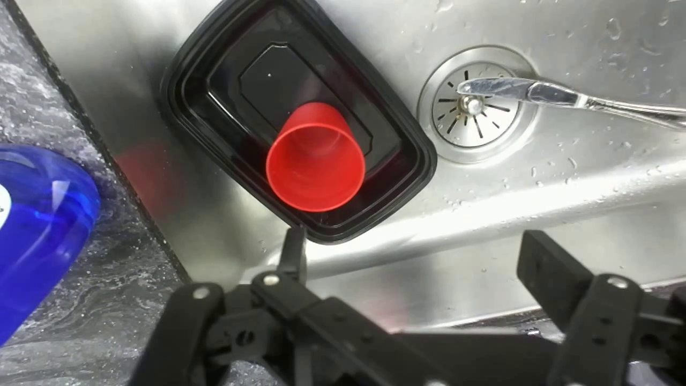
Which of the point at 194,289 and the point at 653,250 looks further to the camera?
the point at 653,250

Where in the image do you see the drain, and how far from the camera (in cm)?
(471, 104), 37.8 cm

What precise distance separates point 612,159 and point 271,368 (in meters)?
0.423

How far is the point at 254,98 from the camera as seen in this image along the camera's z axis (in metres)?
0.367

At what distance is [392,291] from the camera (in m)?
0.439

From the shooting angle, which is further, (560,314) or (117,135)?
(117,135)

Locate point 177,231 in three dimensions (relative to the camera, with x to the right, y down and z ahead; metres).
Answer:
(-0.132, 0.029, 0.313)

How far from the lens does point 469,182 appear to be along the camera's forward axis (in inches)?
16.45

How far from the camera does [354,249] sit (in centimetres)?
46.0

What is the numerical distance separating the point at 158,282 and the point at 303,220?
5.33 inches

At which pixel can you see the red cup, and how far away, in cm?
(316, 165), 37.0 cm

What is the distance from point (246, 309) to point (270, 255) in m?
0.352

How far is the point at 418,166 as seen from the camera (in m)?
0.363

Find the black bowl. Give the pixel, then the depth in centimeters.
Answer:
(268, 75), 35.6 centimeters

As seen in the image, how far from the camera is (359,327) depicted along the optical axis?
8.8cm

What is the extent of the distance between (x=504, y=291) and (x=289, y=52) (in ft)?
1.039

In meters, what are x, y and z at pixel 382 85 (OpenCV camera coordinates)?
(0.032, -0.088, 0.314)

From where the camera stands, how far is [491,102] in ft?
1.233

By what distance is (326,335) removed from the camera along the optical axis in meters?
0.085

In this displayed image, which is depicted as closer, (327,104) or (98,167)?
(98,167)
